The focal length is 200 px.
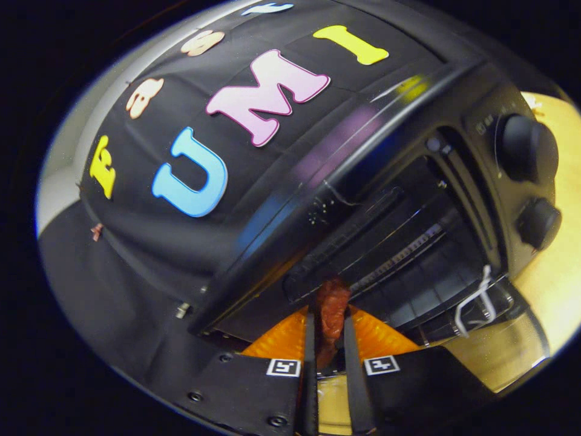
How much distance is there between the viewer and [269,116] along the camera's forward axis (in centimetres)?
56.9

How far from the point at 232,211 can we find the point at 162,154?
416mm

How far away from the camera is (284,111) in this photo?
1.833 feet

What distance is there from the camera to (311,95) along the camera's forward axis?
1.735ft

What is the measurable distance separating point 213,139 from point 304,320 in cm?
69.2

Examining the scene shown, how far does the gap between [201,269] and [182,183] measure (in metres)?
0.424

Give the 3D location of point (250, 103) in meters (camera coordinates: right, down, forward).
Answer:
(-0.154, -0.438, 0.556)

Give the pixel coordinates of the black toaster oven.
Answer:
(390, 181)

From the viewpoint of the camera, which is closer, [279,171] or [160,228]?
[279,171]

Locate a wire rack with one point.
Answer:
(485, 300)

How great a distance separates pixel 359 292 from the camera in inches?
8.93

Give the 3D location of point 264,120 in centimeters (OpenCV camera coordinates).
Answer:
(-9.7, -36.3, 57.5)

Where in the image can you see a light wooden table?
(571,266)

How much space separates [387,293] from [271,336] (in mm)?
161

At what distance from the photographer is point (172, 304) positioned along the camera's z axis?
74.6cm

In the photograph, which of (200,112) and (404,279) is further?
(200,112)

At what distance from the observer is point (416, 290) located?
6.54 inches

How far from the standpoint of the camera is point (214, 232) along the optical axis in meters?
0.731

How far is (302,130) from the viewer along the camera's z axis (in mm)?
577

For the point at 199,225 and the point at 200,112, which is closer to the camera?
the point at 200,112
